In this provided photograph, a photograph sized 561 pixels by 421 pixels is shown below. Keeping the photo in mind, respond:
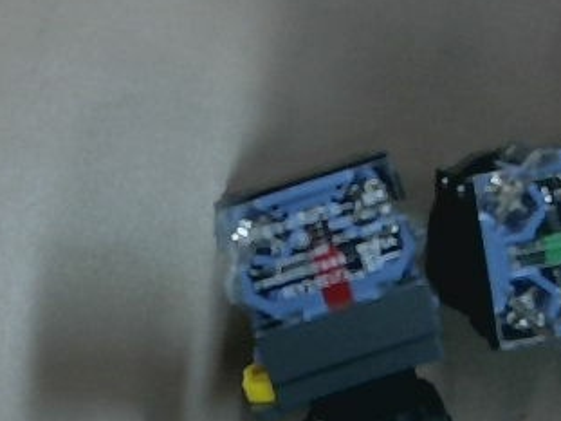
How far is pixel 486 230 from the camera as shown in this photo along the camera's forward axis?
0.150 m

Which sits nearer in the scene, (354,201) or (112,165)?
(354,201)

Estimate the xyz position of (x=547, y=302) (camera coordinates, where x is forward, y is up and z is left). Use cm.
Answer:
(15.2, -1.7, -4.9)

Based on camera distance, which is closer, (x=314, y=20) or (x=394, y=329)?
(x=394, y=329)

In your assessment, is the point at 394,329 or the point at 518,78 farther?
the point at 518,78

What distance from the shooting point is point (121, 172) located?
175 mm

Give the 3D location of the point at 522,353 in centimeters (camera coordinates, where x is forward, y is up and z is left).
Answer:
(18.3, -3.1, -5.3)

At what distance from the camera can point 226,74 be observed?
17.4 centimetres

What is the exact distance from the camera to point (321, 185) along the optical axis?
0.486 ft

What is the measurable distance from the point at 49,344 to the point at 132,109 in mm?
53

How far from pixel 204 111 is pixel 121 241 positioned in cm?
3.2

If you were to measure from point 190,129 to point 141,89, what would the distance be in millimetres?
13

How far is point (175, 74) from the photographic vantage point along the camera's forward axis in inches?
6.82

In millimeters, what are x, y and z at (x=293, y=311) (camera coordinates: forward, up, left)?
(149, -18, -2)

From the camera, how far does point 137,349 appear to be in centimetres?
17.9

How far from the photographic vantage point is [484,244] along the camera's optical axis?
0.492 feet

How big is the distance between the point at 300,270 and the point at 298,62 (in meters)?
0.049

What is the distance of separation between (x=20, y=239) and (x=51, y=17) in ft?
0.150

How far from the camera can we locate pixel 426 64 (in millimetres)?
175

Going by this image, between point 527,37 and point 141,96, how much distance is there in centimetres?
8.2

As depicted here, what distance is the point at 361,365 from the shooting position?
15.0 cm
